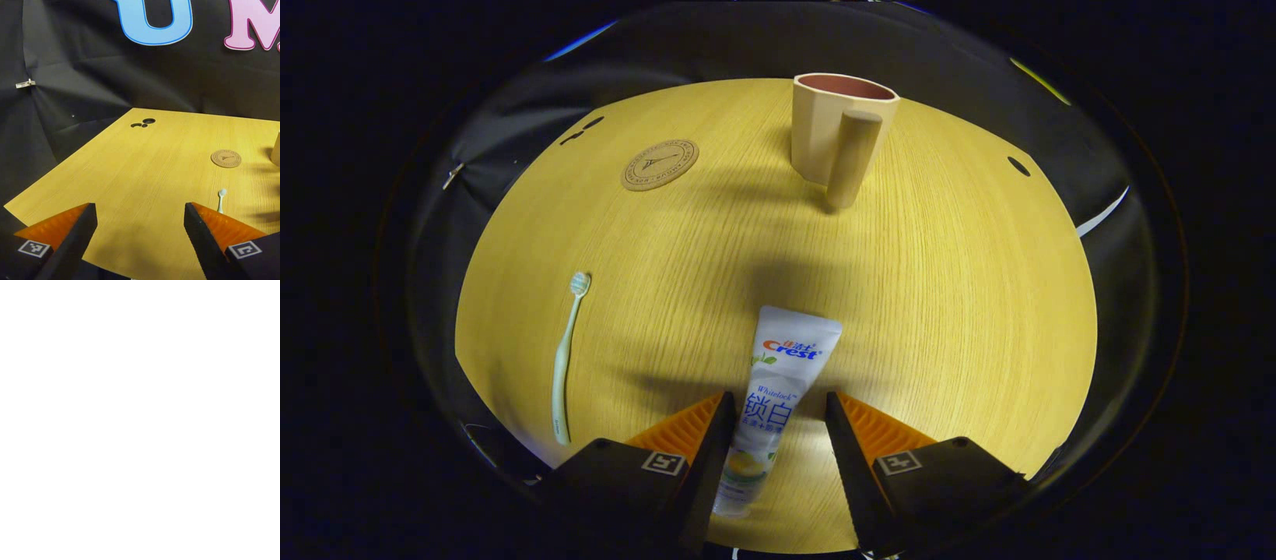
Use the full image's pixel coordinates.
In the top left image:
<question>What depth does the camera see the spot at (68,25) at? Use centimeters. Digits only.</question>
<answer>63.4</answer>
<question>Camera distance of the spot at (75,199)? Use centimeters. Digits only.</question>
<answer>38.5</answer>
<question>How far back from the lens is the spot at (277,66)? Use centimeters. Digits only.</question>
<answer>49.9</answer>
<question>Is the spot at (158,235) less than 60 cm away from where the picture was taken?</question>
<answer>yes</answer>
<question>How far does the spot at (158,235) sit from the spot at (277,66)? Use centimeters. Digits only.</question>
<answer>73.6</answer>
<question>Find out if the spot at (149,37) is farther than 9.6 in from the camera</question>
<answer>yes</answer>
